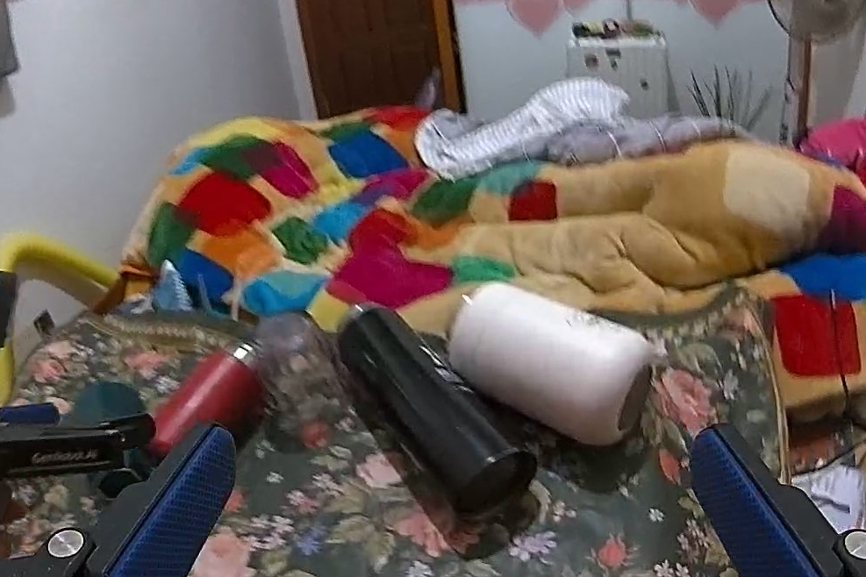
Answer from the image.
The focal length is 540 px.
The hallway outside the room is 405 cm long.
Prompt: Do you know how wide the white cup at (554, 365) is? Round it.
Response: roughly 8 centimetres

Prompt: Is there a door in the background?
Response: Yes, there is a brown door at the back of the room.

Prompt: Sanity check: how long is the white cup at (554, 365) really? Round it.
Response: roughly 15 centimetres

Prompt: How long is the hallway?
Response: 405 cm

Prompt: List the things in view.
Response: Bottles, floral cloth, patchwork blanket, door, fan, gripper fingers

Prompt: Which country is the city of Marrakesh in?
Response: Morocco

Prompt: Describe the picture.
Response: Several bottles and containers lie on a dark floral cloth in front of a colourful patchwork blanket, with gripper fingers at the bottom edges.

